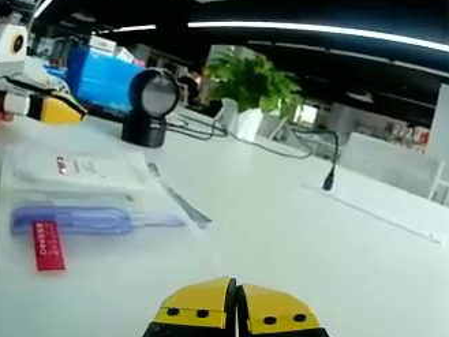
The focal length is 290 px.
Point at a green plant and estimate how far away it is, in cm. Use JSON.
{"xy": [251, 83], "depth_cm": 96.8}
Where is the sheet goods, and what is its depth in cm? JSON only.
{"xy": [74, 194], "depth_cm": 19.0}
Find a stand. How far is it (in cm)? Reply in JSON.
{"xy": [152, 107], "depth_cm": 46.9}
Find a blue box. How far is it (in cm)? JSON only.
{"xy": [98, 77], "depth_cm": 70.5}
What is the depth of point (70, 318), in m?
0.096
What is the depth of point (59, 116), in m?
0.276
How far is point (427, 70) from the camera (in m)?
4.240
